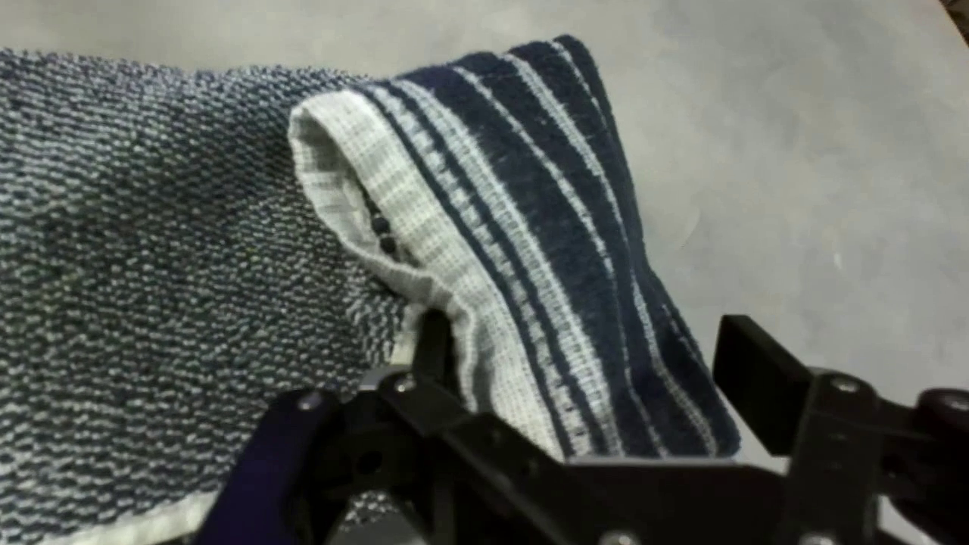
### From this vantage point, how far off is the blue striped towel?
147 mm.

